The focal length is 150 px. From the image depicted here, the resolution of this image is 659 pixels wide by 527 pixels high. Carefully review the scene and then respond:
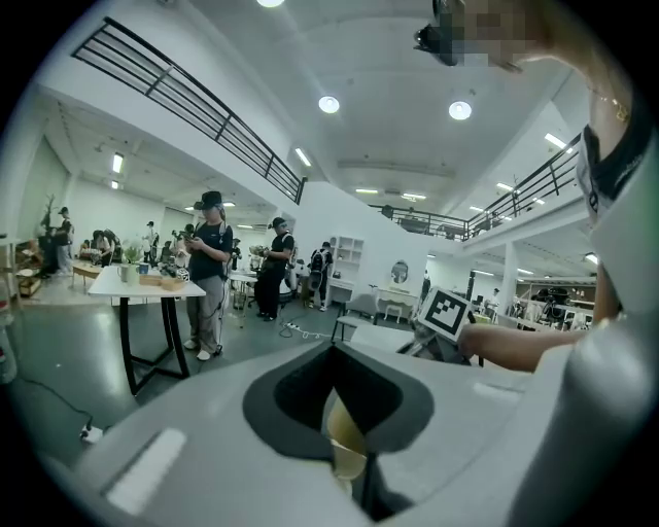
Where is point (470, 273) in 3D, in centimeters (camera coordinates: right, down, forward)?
(517.5, 25.9, 468.0)

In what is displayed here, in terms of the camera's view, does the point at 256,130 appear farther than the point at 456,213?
No

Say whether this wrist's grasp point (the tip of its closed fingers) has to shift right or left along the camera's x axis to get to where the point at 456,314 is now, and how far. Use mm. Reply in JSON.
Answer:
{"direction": "right", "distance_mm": 171}

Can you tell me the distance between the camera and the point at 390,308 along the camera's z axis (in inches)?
140.62

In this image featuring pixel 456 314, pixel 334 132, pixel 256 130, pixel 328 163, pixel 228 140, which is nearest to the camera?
pixel 456 314

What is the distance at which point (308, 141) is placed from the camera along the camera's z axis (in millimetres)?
4269

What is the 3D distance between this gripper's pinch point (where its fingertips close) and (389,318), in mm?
4043

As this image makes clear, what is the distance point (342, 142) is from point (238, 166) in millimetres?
4390

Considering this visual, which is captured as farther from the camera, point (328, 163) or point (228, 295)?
point (328, 163)

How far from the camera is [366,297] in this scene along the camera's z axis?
82.48 inches

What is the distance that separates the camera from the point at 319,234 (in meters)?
4.267

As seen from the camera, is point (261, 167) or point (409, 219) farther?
point (409, 219)

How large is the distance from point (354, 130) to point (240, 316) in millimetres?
6235

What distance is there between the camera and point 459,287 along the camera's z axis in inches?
187.07

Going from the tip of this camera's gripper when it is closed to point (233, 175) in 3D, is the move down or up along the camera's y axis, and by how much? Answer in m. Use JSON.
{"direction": "up", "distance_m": 1.787}

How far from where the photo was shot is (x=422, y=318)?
202 mm

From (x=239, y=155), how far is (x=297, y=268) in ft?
9.701

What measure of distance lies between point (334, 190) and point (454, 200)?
17.430 feet

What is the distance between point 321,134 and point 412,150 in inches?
130.10

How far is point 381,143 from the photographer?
4.589 meters

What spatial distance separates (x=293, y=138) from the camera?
3.899m

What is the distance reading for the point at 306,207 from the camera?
179.03 inches

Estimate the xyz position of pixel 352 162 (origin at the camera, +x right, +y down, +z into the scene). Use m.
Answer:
(0.937, -4.611, 6.083)

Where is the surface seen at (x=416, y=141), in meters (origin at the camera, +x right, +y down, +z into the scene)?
(2.819, -4.151, 3.952)

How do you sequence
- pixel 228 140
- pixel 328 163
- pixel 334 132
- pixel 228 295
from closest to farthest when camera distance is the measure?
pixel 228 295, pixel 228 140, pixel 334 132, pixel 328 163

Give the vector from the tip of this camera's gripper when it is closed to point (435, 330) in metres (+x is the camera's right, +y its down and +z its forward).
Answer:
(0.140, 0.039, 0.079)

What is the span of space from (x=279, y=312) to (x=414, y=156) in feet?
21.961
